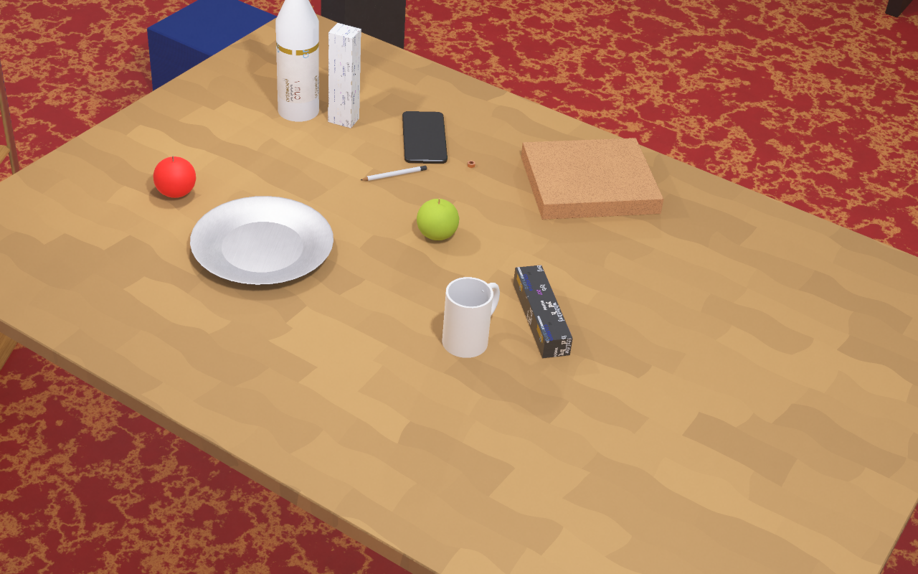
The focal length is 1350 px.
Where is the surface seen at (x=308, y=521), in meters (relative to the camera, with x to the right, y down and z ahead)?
(-0.306, 0.474, 2.729)

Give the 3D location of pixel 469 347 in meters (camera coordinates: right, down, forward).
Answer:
(0.016, 0.091, 2.013)

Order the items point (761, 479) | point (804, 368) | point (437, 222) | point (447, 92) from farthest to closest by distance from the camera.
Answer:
point (447, 92), point (437, 222), point (804, 368), point (761, 479)

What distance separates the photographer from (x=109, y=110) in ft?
12.481

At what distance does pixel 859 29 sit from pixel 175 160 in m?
2.910

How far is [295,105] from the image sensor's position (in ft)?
8.061

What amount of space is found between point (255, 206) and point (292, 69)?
0.300 m

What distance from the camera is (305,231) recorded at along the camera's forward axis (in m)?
2.221

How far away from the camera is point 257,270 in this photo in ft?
7.034

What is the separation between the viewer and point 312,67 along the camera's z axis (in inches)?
95.27

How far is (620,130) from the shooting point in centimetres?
389.8

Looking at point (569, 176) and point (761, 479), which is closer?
point (761, 479)

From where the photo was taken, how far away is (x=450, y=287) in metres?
2.000

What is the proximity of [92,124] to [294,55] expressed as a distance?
1.541 meters

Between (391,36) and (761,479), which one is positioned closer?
(761,479)

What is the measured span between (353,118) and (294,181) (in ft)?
0.675

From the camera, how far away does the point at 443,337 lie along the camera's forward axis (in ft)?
6.675

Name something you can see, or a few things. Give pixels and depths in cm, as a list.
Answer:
- phone (424, 137): 245.2 cm
- pen (395, 173): 236.4 cm
